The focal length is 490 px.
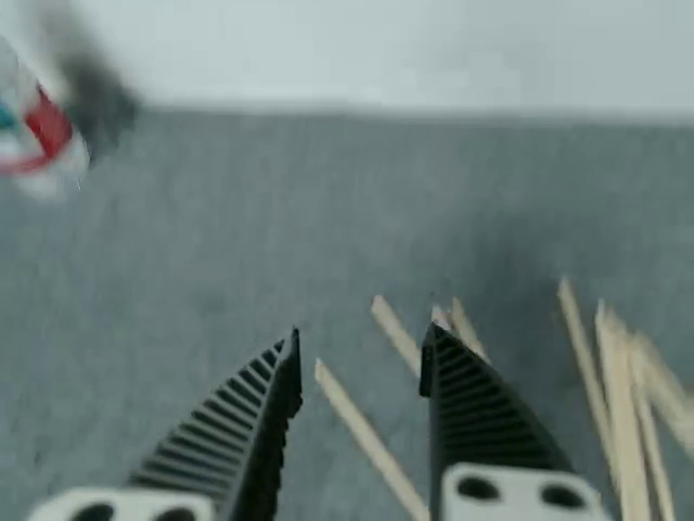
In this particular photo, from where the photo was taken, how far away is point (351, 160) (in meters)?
0.411

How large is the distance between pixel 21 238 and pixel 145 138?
0.130 metres

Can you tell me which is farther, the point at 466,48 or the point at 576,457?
the point at 466,48

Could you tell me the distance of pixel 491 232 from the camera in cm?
37.3

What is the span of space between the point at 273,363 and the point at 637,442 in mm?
288

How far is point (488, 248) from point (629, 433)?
0.492ft

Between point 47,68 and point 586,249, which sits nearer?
point 586,249

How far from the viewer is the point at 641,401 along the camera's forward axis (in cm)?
31.6

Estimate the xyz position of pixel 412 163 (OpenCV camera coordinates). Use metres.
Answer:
(0.055, -0.080, 0.405)

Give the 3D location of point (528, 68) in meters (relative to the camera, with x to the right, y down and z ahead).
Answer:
(0.141, -0.147, 0.379)

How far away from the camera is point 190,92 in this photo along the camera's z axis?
450mm

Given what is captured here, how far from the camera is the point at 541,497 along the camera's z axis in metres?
0.073

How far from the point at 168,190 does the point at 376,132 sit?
0.598ft

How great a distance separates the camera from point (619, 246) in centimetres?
36.2

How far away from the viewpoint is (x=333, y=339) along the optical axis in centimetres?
34.6

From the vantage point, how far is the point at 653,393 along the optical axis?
1.040 feet

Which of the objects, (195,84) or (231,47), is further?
(195,84)
